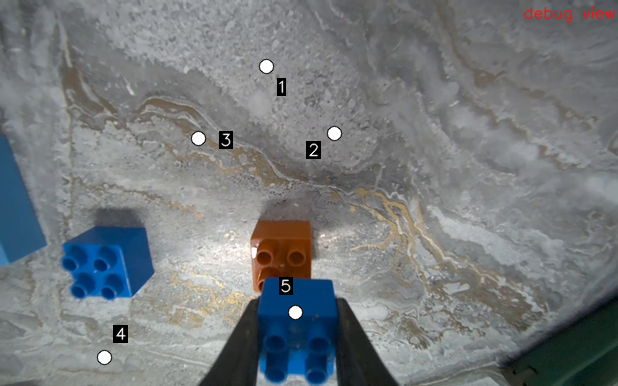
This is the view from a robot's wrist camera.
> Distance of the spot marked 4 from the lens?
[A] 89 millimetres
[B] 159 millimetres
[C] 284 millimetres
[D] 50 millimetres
[B]
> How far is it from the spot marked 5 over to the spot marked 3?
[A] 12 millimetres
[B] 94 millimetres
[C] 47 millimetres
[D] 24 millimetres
[B]
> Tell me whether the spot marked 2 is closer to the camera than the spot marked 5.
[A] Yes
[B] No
[B]
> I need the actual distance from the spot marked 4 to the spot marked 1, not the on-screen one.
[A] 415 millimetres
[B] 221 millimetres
[B]
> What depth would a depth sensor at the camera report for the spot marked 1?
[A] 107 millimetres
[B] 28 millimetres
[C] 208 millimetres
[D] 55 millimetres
[A]
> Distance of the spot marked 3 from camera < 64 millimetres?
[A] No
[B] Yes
[A]
